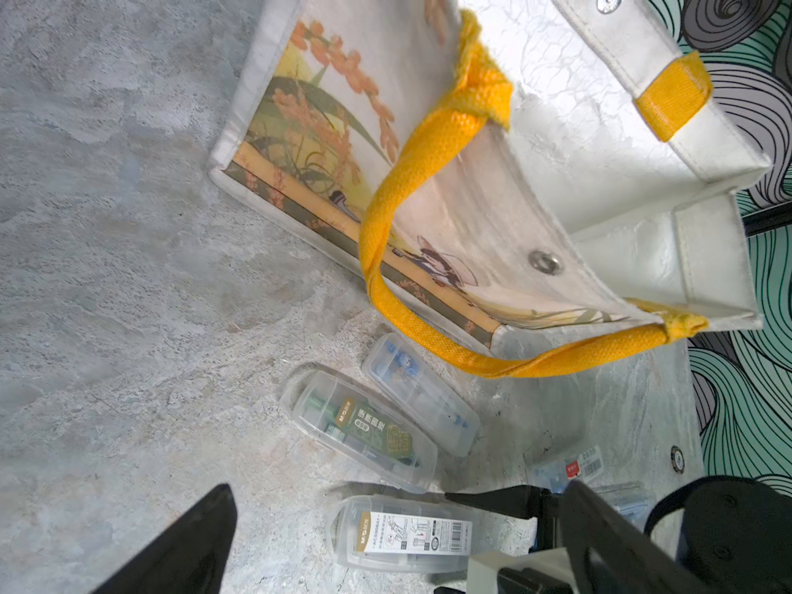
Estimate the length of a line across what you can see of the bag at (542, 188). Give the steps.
Physical size ~ 34.3 cm
Endpoints: (223, 188), (741, 188)
Apparent size = 741 - 223 = 518 px
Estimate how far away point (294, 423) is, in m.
0.244
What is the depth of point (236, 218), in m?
0.260
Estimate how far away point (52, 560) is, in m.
0.175
